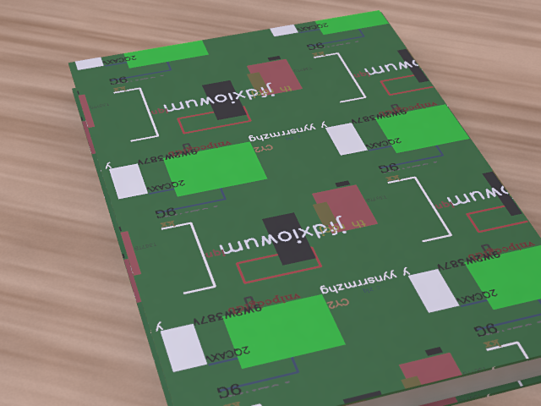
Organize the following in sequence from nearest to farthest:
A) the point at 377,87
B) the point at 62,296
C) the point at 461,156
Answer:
the point at 62,296, the point at 461,156, the point at 377,87

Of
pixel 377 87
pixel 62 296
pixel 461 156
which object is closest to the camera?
pixel 62 296

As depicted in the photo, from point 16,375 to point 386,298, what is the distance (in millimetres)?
109

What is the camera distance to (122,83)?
42.1 centimetres

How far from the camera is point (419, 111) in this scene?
407 millimetres

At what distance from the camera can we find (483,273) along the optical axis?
0.35 meters

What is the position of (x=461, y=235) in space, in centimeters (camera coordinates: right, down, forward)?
(5.9, 1.0, 35.9)

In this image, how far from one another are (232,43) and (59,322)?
0.14 metres

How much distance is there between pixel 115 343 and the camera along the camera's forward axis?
1.126 ft

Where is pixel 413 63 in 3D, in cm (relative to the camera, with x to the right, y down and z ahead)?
(5.3, -5.1, 42.9)

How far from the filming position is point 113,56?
0.43 m

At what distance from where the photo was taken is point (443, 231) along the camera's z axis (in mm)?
361

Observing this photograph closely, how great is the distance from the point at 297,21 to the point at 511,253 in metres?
0.16

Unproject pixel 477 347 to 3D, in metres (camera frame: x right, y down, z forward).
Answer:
(0.058, 0.040, 0.325)

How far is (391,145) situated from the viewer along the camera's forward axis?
15.48 inches

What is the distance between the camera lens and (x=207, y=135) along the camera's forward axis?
1.303ft

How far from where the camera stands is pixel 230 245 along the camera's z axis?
0.36m

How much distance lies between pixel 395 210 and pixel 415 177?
0.02 metres

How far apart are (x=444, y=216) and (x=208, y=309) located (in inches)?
3.25

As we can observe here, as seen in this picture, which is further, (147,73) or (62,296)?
(147,73)

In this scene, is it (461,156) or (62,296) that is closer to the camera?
(62,296)

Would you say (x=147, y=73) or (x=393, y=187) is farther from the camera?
(x=147, y=73)

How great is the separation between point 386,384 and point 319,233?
0.06 meters
